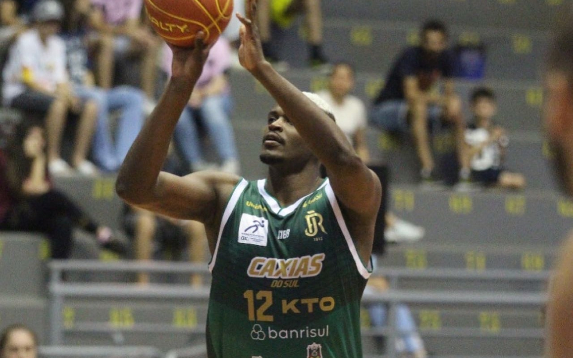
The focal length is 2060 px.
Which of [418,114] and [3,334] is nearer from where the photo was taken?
[3,334]

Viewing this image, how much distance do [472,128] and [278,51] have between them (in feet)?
10.1

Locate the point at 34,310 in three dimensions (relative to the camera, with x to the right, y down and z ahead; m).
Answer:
(-2.00, 1.04, 16.28)

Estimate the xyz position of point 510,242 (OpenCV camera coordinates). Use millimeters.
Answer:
(2174, 619, 19969)

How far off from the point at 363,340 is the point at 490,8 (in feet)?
30.5

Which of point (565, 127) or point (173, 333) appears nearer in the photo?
point (565, 127)

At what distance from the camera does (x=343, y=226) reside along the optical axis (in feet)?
23.9

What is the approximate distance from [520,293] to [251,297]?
11.2m

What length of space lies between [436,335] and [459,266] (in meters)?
3.23

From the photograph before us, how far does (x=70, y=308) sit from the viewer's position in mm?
16484

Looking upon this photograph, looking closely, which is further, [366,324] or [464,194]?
[464,194]

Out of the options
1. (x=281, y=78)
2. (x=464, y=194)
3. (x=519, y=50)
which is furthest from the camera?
(x=519, y=50)

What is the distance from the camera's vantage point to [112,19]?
2009 centimetres

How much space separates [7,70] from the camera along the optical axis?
18500 millimetres

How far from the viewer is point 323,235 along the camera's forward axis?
23.9 feet

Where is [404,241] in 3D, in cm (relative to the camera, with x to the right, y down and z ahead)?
(108, 57, 1881)

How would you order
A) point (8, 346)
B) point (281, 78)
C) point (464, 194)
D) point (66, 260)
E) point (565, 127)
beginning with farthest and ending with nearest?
point (464, 194), point (66, 260), point (8, 346), point (281, 78), point (565, 127)

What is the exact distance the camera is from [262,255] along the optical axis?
7305 mm

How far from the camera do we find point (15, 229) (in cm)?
1694

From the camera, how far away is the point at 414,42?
23.2 meters

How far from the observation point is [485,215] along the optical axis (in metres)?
19.9

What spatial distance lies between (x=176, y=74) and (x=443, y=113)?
1368 centimetres

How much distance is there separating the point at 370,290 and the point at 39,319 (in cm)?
263
